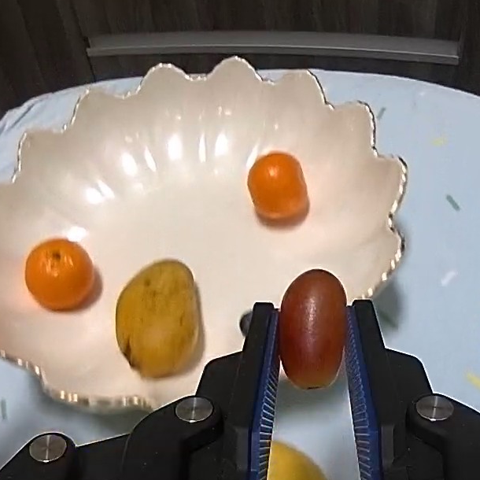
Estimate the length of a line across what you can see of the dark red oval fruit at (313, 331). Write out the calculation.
Real span ~ 3.1 cm
Edge pixels: (313, 270), (313, 389)
Span in pixels = 389 - 270 = 119 px
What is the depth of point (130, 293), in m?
0.26
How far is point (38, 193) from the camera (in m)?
0.32
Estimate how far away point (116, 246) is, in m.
0.33
